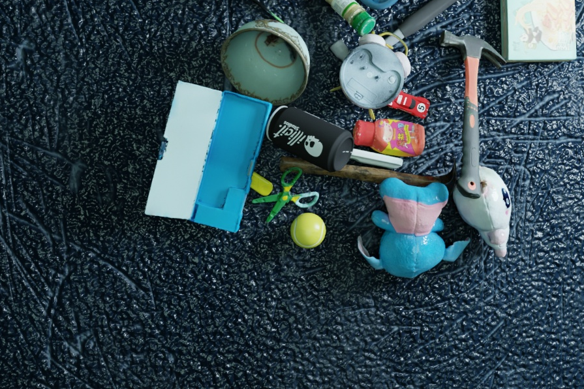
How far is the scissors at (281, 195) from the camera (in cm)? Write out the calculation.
Edges: (252, 203), (301, 168)
Actual size across the view ≈ 11.1 cm
Apparent size = sqrt((301 - 252)^2 + (203 - 168)^2) = 60 px
Focal length ≈ 600 px
Depth = focal length * actual size / apparent size = 600 * 11.1 / 60 = 111.0 cm
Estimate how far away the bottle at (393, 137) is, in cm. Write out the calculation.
Edges: (352, 132), (425, 142)
Actual size across the view ≈ 13.9 cm
Apparent size = sqrt((425 - 352)^2 + (142 - 132)^2) = 74 px
Depth = focal length * actual size / apparent size = 600 * 13.9 / 74 = 112.7 cm
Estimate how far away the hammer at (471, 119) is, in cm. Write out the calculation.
Edges: (462, 36), (479, 197)
Actual size across the view ≈ 30.3 cm
Apparent size = sqrt((479 - 462)^2 + (197 - 36)^2) = 162 px
Depth = focal length * actual size / apparent size = 600 * 30.3 / 162 = 112.2 cm
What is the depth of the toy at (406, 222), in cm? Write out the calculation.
Edges: (357, 239), (469, 239)
Actual size across the view ≈ 20.9 cm
Apparent size = 469 - 357 = 112 px
Depth = focal length * actual size / apparent size = 600 * 20.9 / 112 = 112.0 cm
